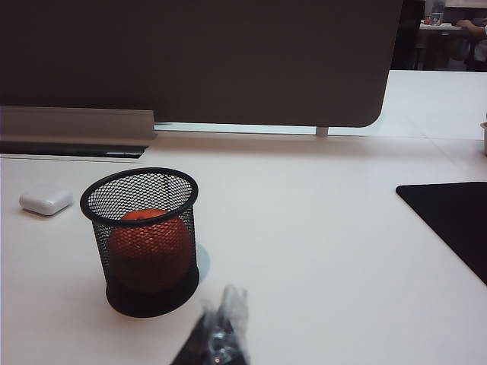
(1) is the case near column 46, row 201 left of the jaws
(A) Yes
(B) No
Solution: A
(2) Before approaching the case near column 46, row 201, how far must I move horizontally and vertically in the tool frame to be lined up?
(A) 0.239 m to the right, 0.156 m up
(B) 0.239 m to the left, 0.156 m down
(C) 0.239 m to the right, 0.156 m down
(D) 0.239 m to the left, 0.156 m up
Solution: B
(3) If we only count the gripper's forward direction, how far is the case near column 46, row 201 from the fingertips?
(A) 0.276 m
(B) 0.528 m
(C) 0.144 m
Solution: A
